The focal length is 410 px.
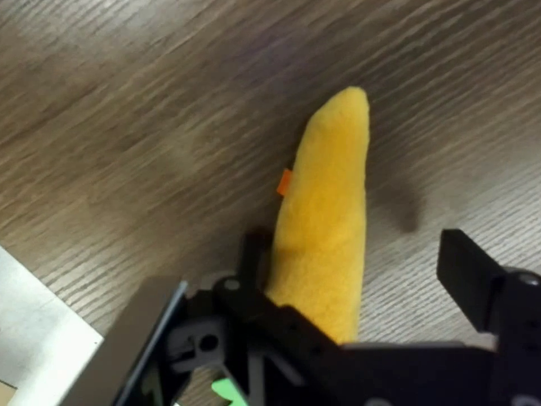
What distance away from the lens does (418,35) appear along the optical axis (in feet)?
0.480

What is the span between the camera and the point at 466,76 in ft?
0.504

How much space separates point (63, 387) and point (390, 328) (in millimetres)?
160

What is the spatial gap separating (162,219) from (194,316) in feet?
0.212

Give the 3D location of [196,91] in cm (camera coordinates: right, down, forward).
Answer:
(-2.6, -4.0, 14.9)

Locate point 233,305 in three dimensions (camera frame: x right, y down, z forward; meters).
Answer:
(-0.010, 0.027, 0.110)

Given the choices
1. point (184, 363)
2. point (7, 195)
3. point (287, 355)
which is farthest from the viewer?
point (7, 195)

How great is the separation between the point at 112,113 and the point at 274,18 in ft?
0.218

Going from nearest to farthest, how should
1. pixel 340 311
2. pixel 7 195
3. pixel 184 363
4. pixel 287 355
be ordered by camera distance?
pixel 287 355
pixel 184 363
pixel 340 311
pixel 7 195

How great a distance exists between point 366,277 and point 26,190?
5.69 inches

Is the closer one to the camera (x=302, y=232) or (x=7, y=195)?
(x=302, y=232)

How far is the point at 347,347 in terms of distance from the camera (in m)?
0.096

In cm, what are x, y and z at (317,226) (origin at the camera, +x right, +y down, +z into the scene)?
(1.6, 0.8, 13.9)

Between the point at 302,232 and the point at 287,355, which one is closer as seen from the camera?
the point at 287,355

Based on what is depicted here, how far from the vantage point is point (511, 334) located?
89 mm

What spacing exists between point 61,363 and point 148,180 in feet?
0.337

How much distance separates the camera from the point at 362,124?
0.145 m

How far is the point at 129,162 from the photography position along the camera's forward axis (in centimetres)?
15.9

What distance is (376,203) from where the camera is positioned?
173 mm

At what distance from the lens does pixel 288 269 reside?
0.456 ft

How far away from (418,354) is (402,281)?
0.102m

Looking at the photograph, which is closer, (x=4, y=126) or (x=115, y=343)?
(x=115, y=343)

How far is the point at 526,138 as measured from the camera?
0.541 ft
